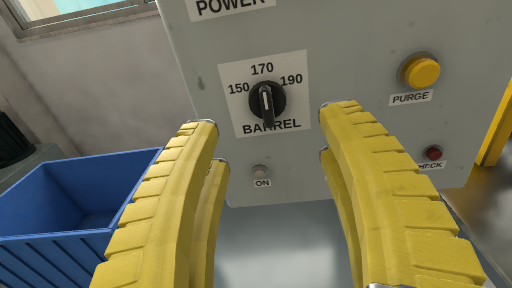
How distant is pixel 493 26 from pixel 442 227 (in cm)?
19.2

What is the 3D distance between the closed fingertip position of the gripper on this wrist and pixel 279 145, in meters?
0.085

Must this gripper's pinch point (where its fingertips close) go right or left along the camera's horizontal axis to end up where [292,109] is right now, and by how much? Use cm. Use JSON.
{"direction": "right", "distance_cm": 2.3}

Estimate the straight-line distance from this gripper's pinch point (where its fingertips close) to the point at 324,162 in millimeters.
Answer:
35

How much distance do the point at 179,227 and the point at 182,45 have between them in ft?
0.494

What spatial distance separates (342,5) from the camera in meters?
0.163

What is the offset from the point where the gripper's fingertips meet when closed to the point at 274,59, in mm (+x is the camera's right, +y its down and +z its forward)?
(6, -67, 38)

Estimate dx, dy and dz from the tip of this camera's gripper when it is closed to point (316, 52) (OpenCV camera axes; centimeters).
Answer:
(3.8, -7.2, 3.4)

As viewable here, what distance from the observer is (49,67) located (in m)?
1.730

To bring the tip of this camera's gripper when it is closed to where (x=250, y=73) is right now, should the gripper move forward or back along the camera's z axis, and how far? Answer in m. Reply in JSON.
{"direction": "forward", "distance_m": 0.045}

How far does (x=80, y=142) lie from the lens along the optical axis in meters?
2.107

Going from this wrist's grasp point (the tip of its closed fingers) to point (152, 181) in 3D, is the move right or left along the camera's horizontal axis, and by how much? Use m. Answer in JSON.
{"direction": "left", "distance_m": 0.053}

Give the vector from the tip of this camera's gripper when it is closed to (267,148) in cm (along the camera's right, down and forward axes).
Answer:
(0.2, 0.4, 8.7)

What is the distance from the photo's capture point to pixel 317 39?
0.175m

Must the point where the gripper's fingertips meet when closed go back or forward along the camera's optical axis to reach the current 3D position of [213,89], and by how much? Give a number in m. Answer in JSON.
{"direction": "forward", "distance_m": 0.054}

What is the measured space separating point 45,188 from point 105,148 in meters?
1.174

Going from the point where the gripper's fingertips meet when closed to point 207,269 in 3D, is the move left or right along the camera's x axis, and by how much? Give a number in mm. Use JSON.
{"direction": "left", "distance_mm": 30}

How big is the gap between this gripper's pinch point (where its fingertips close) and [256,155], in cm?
9.3

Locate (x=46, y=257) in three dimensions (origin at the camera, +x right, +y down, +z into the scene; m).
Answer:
(-0.678, 0.367, 0.754)

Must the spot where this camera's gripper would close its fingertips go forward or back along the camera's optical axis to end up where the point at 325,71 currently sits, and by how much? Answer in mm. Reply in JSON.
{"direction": "forward", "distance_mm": 42}
